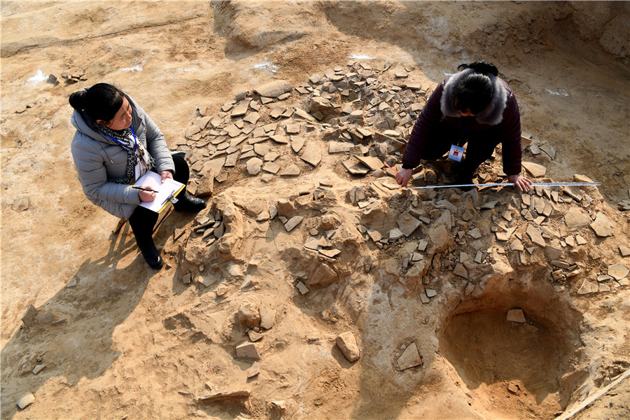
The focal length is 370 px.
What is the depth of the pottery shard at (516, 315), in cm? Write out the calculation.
Endpoints: (506, 318), (525, 318)
Actual size ~ 17.5 cm
Size in the image = 525 - 506 = 19 px
Distance from the camera = focal length * actual size / size in the image = 370 * 17.5 / 19 = 340.8 cm
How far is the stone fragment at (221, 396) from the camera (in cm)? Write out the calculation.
Endpoints: (197, 399), (250, 392)
Actual size ~ 38.7 cm
Size in the image = sqrt((250 - 197)**2 + (399 - 392)**2) = 53 px
Distance from the camera = focal length * actual size / size in the image = 370 * 38.7 / 53 = 270.2 cm
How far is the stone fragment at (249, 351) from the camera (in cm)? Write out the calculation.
Endpoints: (235, 351), (258, 351)
Actual size ~ 18.2 cm
Size in the image = 258 - 235 = 23 px
Distance from the camera = focal length * actual size / size in the image = 370 * 18.2 / 23 = 292.8 cm
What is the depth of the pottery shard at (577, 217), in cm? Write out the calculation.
Endpoints: (564, 218), (591, 218)
Actual size ~ 24.3 cm
Size in the image = 591 - 564 = 27 px
Distance from the camera = focal length * actual size / size in the image = 370 * 24.3 / 27 = 333.0 cm
